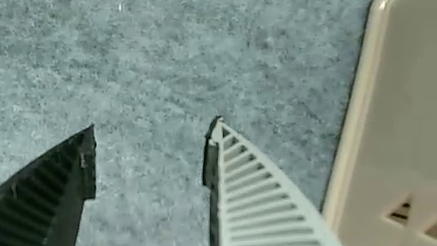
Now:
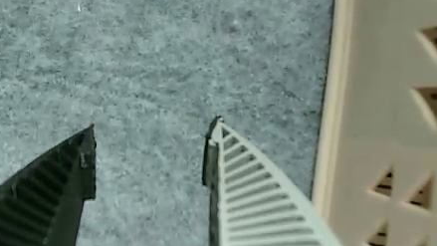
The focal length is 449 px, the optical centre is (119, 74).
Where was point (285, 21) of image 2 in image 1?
[316, 44]
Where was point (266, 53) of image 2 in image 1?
[294, 72]
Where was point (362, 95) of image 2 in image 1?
[385, 125]
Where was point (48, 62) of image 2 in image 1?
[84, 56]
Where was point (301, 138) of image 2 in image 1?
[317, 159]
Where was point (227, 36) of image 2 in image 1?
[259, 52]
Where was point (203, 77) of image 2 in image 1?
[232, 88]
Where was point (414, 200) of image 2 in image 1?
[430, 232]
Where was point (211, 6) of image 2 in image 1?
[248, 21]
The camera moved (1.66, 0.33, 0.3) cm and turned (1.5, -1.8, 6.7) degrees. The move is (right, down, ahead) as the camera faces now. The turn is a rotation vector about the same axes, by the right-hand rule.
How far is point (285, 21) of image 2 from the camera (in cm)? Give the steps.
Same point in image 1: (316, 44)
Lens distortion: small
Corrected for the turn = (316, 44) rotated by (-1.5, 1.8, -6.7) degrees = (328, 32)
Parallax in x = 328 - 285 = 43 px
Pixels from centre = 328 - 119 = 209 px
Depth = (focal length × move right - pixels from centre × move ahead) / parallax = (449 × 1.66 - 209 × 0.3) / 43 = (745.34 - 62.7) / 43 = 682.64 / 43 = 15.9 cm
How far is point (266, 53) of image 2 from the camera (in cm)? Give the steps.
Same point in image 1: (294, 72)
Lens distortion: small
Corrected for the turn = (294, 72) rotated by (-1.5, 1.8, -6.7) degrees = (310, 62)
Parallax in x = 310 - 266 = 44 px
Pixels from centre = 310 - 119 = 191 px
Depth = (focal length × move right - pixels from centre × move ahead) / parallax = (449 × 1.66 - 191 × 0.3) / 44 = (745.34 - 57.3) / 44 = 688.04 / 44 = 15.6 cm
